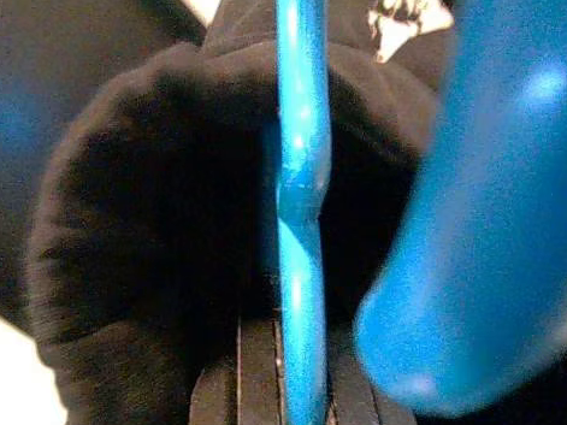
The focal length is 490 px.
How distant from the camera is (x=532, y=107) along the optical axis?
0.081m

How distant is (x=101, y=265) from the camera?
77 millimetres

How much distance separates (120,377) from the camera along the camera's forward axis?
0.075 meters

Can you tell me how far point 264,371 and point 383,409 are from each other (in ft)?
0.056

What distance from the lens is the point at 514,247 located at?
87 millimetres

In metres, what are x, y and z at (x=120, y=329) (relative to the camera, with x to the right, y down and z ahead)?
(-0.027, 0.019, 0.078)

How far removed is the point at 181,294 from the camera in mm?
85

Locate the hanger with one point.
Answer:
(301, 181)

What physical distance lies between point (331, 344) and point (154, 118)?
0.045 meters

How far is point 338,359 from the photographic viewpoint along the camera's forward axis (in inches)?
2.89

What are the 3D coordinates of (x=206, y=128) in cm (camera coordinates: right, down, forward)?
(-1.3, -1.4, 8.1)

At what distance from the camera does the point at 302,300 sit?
6.7cm

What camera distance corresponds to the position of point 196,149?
0.083 metres

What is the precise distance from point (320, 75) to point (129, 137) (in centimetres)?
3.1

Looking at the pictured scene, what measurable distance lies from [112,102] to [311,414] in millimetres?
54
